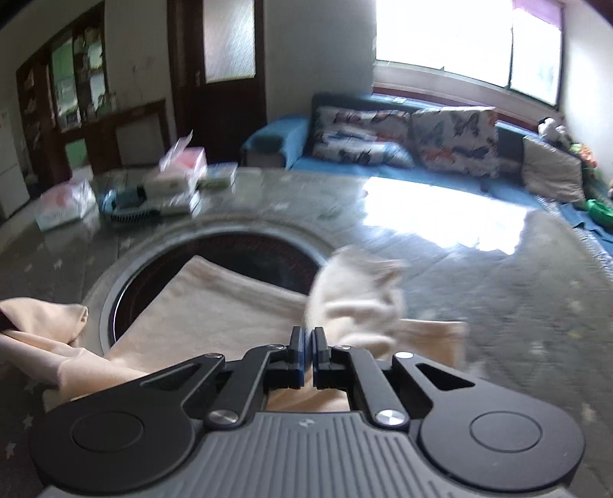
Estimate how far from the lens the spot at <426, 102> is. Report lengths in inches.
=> 69.4 in
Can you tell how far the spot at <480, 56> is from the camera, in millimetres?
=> 1745 mm
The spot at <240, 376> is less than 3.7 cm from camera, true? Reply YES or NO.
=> NO
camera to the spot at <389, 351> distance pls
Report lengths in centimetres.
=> 20.5 cm
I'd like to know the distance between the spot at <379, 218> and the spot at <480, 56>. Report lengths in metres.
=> 2.794 m
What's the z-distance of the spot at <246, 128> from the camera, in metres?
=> 2.163 m
